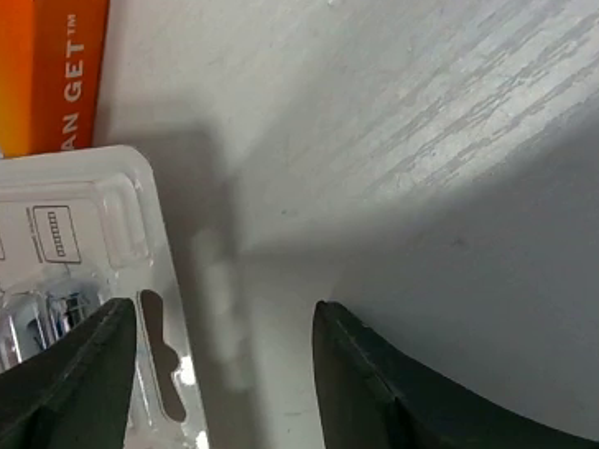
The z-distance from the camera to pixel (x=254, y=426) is 18 centimetres.
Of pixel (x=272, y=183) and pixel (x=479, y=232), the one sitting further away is pixel (x=272, y=183).
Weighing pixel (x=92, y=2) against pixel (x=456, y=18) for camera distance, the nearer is pixel (x=456, y=18).
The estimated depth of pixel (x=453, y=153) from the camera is 13 centimetres.
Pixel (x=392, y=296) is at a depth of 14 centimetres.
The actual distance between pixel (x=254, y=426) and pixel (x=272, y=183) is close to 7 centimetres.
